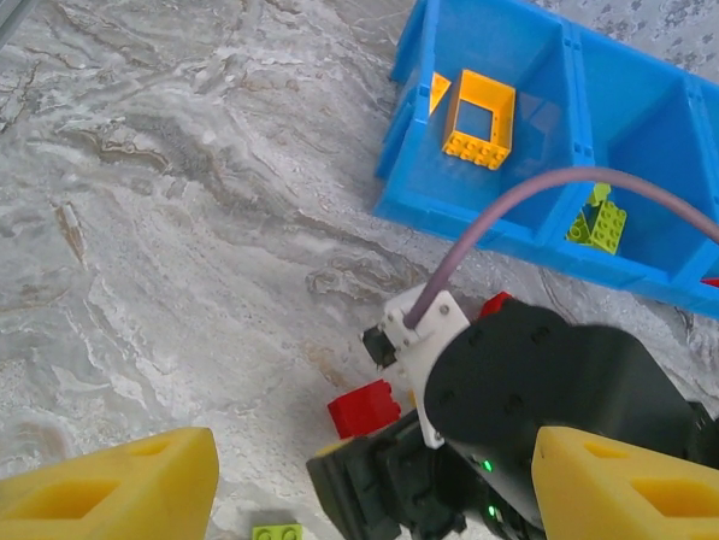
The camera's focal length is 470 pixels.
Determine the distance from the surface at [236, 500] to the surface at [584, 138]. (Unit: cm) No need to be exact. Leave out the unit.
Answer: 39
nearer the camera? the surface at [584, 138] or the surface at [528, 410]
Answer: surface at [528, 410]
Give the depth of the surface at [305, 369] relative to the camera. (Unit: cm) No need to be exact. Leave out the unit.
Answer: 37
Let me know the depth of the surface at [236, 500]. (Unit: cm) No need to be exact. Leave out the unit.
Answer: 32
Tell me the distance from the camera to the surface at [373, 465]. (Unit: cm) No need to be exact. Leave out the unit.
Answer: 25
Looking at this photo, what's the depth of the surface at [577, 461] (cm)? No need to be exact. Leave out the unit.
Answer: 7
